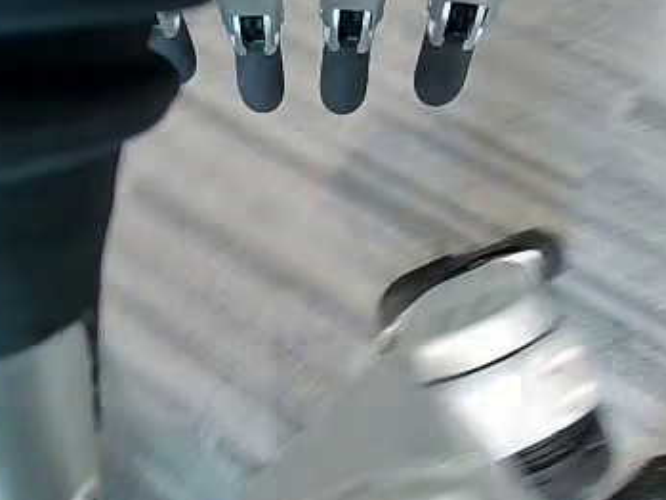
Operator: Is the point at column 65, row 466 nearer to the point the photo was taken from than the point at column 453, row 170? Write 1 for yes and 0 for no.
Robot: 1
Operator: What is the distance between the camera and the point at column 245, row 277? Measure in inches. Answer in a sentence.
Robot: I'd say 23.9 in.
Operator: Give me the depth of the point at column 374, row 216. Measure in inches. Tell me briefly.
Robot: Depth: 23.1 in.
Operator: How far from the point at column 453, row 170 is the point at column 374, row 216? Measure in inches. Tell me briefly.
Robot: Approximately 3.5 in.
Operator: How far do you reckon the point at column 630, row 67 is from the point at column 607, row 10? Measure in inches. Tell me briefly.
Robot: About 2.3 in apart.
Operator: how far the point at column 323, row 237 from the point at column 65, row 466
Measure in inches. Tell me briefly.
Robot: roughly 20.6 in
